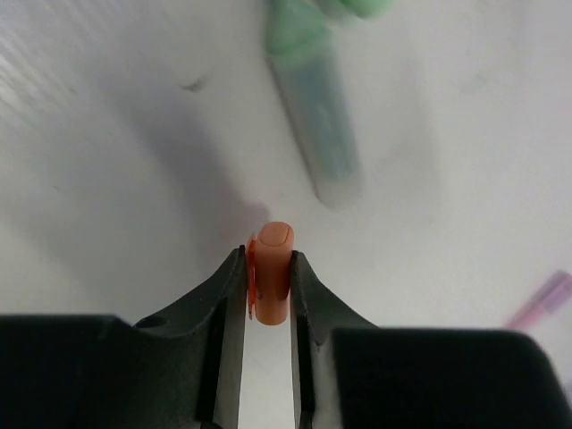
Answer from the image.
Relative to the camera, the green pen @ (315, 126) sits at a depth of 5.7 inches.
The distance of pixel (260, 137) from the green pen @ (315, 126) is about 0.9 inches.
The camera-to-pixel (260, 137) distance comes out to 5.8 inches.
